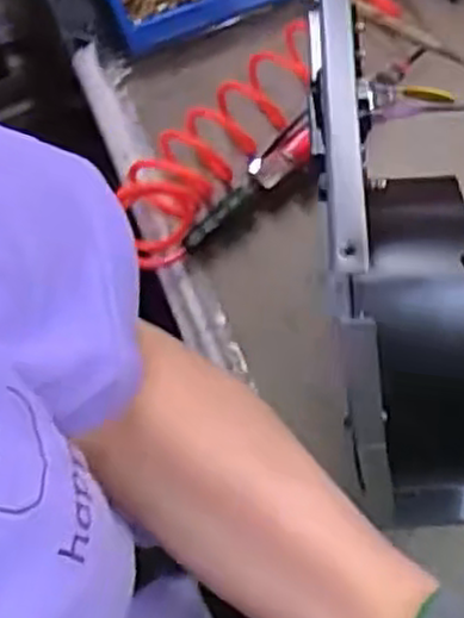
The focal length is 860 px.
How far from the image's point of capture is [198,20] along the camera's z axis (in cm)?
84.5

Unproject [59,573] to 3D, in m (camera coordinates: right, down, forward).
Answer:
(-0.056, 0.086, 0.319)

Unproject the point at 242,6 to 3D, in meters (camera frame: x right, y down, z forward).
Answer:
(0.009, -0.307, 0.842)

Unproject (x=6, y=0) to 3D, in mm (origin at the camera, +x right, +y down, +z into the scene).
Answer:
(-345, -473, 1306)

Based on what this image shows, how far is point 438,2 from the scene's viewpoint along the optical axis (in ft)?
2.766

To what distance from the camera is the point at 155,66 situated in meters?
0.866

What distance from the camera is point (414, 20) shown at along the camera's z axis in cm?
82.8

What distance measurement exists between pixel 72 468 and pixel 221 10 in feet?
2.022

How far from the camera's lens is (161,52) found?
0.862m

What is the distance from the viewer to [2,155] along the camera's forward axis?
0.359 meters

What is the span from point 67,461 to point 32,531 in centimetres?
3.4

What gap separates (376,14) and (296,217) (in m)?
0.232

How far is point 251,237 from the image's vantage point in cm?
80.1

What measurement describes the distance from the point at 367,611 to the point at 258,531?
0.056m

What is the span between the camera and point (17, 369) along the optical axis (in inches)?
12.62

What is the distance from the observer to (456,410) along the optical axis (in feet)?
1.751
